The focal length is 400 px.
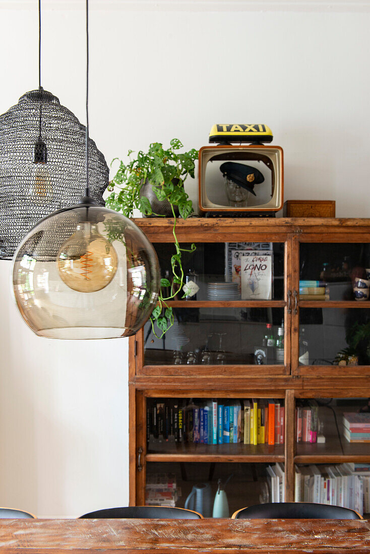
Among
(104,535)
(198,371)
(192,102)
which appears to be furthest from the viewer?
(192,102)

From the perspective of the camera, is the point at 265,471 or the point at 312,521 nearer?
the point at 312,521

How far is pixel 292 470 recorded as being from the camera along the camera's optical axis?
76.7 inches

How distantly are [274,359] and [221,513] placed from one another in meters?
0.83

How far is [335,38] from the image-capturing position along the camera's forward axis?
2.29 m

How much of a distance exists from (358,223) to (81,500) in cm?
213

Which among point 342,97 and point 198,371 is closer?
point 198,371

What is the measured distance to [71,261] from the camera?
0.64 m

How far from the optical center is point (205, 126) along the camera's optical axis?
229 centimetres

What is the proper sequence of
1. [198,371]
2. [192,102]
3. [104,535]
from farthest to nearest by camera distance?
[192,102], [198,371], [104,535]

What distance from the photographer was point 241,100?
2.29 meters

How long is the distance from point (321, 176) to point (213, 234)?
83 centimetres

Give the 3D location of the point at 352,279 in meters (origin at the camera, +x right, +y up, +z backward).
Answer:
(0.84, -0.01, -2.01)

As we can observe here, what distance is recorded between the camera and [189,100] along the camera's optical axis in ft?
7.50

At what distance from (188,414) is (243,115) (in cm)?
167

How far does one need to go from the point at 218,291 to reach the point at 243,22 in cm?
156

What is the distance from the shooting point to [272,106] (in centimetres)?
230

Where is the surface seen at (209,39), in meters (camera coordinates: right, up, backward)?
(0.14, 1.35, -2.28)

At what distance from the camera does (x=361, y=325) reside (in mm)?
2012

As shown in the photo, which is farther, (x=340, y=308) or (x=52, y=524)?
(x=340, y=308)

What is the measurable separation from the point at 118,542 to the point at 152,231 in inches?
48.9

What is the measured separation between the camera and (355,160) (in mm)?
2305

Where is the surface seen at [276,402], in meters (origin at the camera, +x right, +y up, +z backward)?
(0.46, -0.63, -2.00)
